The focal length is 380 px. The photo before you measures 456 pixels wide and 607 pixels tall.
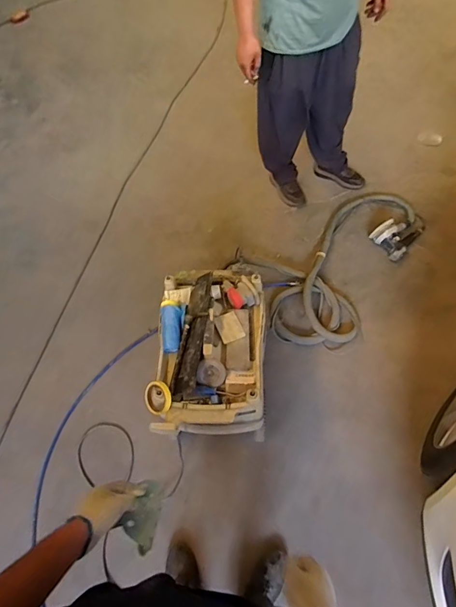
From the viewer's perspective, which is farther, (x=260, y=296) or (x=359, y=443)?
(x=359, y=443)

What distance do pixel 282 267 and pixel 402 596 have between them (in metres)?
1.33

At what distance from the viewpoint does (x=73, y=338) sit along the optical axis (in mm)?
1753

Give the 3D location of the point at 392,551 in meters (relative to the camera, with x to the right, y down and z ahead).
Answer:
(0.565, 0.851, 1.307)

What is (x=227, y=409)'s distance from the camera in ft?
3.51

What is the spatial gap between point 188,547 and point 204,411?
60.5 centimetres

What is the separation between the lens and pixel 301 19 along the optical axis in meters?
1.33

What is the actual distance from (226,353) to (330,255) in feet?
3.03

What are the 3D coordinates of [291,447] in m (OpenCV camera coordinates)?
(0.247, 0.562, 1.492)

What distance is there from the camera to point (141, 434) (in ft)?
5.04

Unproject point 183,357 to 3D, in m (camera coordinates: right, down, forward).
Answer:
(-0.134, 0.162, 1.147)

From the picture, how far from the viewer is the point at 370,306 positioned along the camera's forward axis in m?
1.71

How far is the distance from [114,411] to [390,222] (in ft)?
4.95

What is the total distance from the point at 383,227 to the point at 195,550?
5.071 feet

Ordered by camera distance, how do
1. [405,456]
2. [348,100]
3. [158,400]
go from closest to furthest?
[158,400]
[405,456]
[348,100]

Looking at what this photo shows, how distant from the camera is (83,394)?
1636 mm

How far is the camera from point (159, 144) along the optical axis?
8.034 feet

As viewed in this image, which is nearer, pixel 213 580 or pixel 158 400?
pixel 158 400

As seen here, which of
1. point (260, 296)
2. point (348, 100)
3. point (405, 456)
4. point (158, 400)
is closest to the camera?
point (158, 400)

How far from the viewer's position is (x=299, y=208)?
6.784 feet

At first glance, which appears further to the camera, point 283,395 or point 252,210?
point 252,210

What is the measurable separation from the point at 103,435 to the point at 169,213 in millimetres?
1159

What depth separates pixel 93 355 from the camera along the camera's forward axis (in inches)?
66.93
